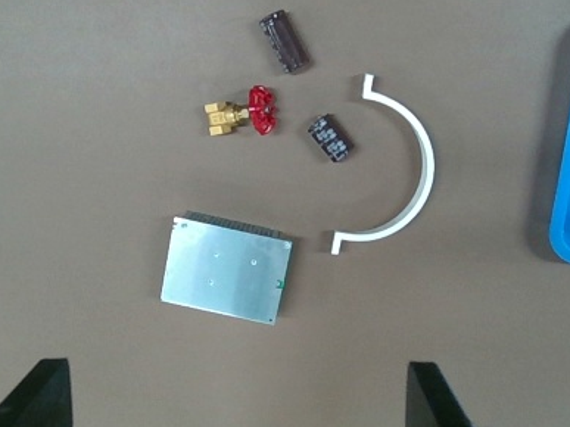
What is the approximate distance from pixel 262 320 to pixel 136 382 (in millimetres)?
190

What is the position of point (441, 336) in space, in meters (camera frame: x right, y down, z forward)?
(0.181, 0.142, 0.675)

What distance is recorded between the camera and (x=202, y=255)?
2.049ft

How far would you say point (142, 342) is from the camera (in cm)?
69.1

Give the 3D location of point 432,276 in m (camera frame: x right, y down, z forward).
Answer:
(0.167, 0.070, 0.659)

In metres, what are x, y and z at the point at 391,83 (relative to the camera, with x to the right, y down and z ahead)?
(0.114, -0.141, 0.611)

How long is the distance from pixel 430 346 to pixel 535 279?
141 mm

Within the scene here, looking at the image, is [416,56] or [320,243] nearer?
[416,56]

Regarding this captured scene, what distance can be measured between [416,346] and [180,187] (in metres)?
0.33

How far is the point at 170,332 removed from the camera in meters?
0.69

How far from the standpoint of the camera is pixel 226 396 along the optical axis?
2.305 ft

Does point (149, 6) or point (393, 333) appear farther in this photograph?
point (393, 333)

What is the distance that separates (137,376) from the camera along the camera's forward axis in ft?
2.30

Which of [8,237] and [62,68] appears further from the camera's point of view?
[8,237]

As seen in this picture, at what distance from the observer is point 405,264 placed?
65.7cm

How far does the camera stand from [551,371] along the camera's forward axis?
2.231ft

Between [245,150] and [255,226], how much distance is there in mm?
87

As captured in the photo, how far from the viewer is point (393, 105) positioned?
59.5cm

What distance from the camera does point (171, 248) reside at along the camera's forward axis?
0.62m

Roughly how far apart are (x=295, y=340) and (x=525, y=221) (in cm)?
29.4

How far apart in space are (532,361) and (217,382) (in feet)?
1.22
